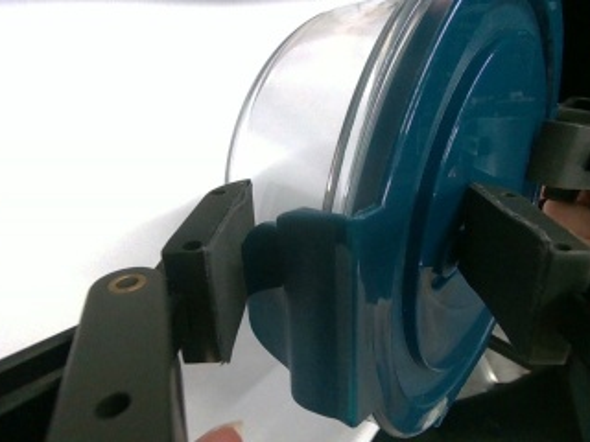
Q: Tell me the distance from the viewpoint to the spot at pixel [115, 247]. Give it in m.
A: 0.17 m
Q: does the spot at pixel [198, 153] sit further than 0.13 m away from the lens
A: yes
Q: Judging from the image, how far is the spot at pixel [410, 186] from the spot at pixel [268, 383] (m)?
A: 0.13 m
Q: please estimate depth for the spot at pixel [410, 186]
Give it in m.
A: 0.09 m
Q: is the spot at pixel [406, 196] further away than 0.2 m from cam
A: no
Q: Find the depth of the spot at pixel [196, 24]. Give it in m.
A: 0.23 m
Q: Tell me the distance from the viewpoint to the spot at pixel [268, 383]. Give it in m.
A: 0.19 m
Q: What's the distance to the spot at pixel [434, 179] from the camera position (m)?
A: 0.09 m
